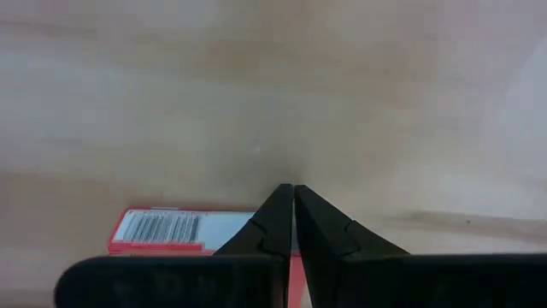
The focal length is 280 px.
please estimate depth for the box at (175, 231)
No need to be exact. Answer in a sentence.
I'd say 101 millimeters.
